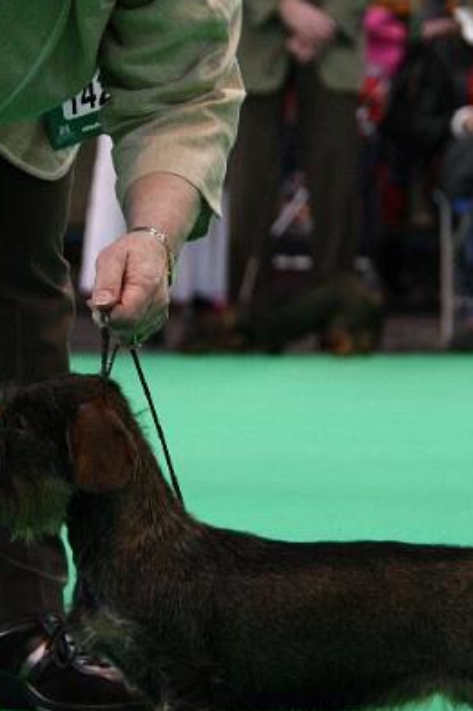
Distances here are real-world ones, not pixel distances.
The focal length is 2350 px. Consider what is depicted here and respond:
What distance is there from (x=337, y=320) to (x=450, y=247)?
58 centimetres

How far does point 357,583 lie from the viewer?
8.46 feet

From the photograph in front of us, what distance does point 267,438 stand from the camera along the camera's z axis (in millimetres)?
5847

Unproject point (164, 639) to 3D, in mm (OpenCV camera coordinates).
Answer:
(-79, 307, 2566)

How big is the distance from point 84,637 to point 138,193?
1.64 ft

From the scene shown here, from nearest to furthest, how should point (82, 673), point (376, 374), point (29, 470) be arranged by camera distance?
point (29, 470)
point (82, 673)
point (376, 374)

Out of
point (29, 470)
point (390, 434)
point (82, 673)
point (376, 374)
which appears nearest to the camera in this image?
point (29, 470)

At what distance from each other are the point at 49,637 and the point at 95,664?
7cm

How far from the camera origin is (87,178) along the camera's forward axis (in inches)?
362

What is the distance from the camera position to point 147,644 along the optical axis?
257 centimetres

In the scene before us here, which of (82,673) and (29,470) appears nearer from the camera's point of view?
(29,470)

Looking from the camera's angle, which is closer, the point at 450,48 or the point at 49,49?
the point at 49,49

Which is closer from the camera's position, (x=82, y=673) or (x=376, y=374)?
(x=82, y=673)

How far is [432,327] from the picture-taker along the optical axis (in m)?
10.1

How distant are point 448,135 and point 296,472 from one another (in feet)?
11.8

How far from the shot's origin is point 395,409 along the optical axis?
6535mm

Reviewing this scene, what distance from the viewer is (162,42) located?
2.62 meters

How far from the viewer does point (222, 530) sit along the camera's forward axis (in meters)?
2.67

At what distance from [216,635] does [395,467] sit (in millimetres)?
2692

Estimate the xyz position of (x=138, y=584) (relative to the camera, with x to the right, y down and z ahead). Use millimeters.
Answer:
(-107, 249, 2570)

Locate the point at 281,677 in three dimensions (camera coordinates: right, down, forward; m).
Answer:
(0.05, 0.35, 2.58)

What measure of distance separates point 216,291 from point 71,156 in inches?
227

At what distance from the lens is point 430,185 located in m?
8.85
